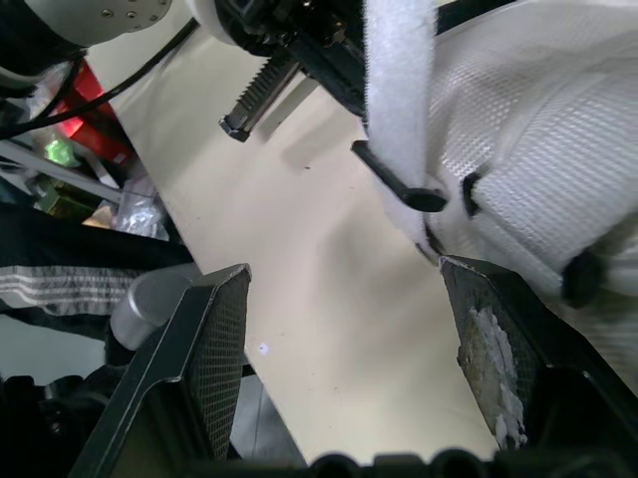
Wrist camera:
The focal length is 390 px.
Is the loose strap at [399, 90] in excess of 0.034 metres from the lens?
Yes.
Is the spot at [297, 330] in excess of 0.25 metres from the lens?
No.
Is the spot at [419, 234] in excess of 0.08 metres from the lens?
Yes.
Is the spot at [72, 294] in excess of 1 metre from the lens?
No.
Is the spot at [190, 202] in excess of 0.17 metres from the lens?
Yes.
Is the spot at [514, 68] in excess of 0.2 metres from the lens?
No.
